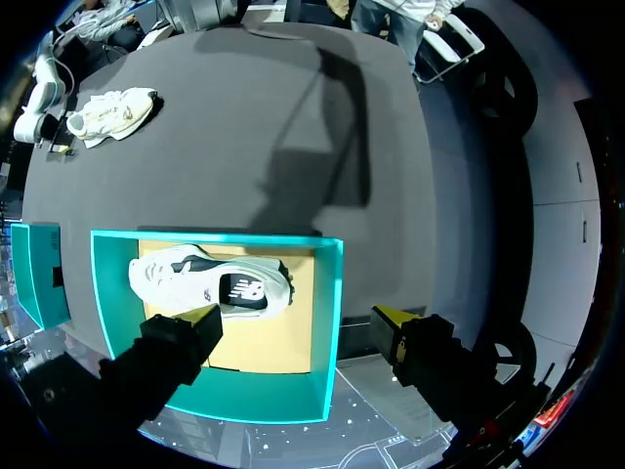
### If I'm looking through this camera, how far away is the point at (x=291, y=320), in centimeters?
36.0 cm

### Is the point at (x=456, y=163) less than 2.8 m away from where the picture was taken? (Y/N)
Y

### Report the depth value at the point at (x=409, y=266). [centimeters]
39.6 cm

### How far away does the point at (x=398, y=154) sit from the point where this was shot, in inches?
15.5 in

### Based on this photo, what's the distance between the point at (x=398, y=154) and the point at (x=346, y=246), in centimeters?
23.4 cm

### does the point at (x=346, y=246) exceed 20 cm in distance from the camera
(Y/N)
Y

